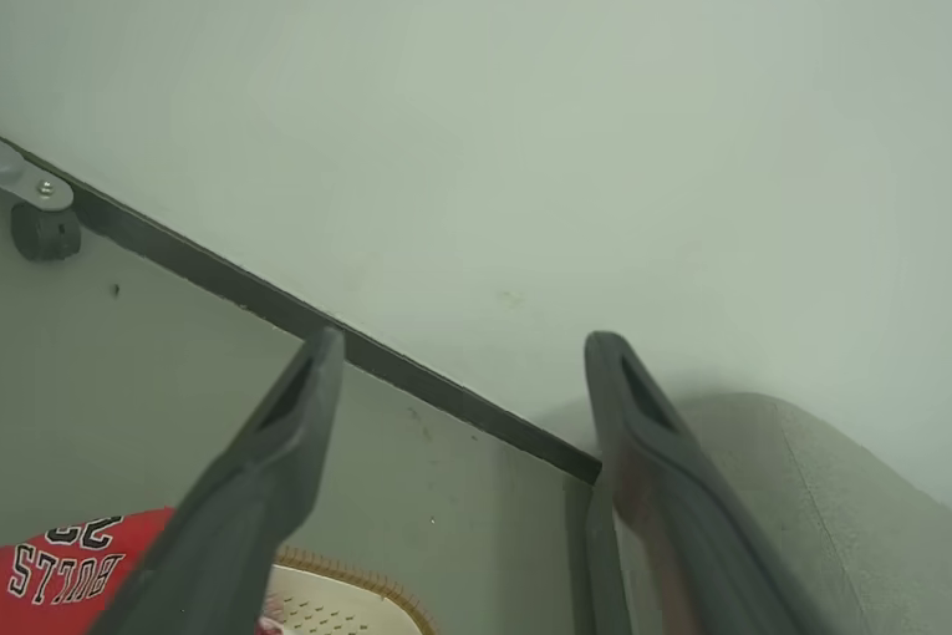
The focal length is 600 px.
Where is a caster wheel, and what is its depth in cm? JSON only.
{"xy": [45, 230], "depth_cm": 53.9}
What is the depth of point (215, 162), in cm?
57.6
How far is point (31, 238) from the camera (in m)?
0.543
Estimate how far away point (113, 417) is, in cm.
52.7
